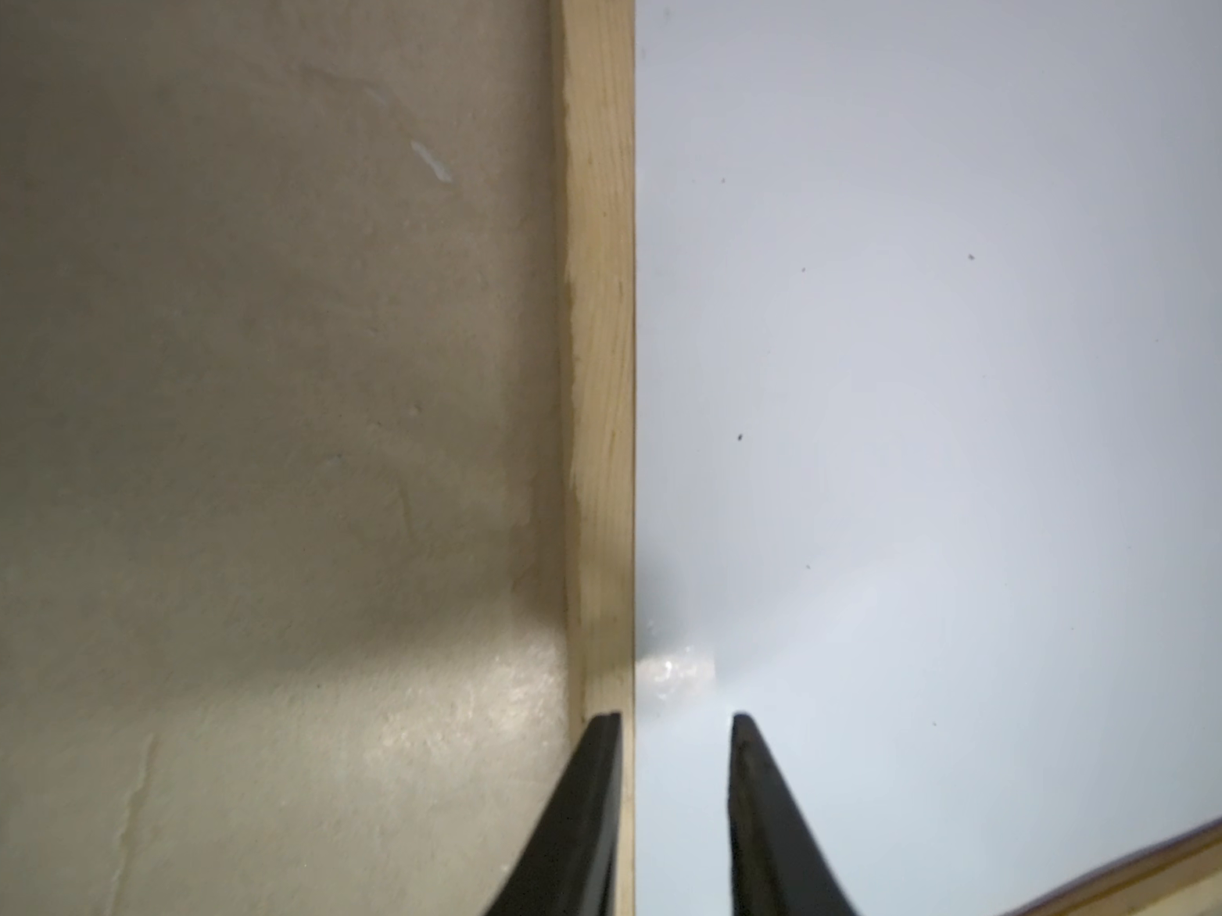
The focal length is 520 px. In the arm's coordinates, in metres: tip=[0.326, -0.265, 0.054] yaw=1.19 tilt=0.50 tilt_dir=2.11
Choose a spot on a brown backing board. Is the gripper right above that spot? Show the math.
Brown backing board: at (1194, 873)
Where the gripper would land: (629, 671)
Error right in the image ≈ 0.220 m
Error up in the image ≈ -0.107 m
Image right, in the arm's axes = (cos(yaw), sin(yaw)) = (cos(1.19), sin(1.19)) = (0.372, 0.928)
Image up, in the arm's axes = (-sin(yaw), cos(yaw)) = (-0.928, 0.372)
Move = error right · image right + error up · image up = 0.220 · (0.372, 0.928) + (-0.107) · (-0.928, 0.372) = (0.181, 0.164) m
Goal = tip + move = (0.326, -0.265) + (0.181, 0.164) = (0.507, -0.101) m
Length of the move = √(0.181² + 0.164²) = 0.244 m
Lined up (within 0.02 m)? 0.244 ≥ 0.02, so no
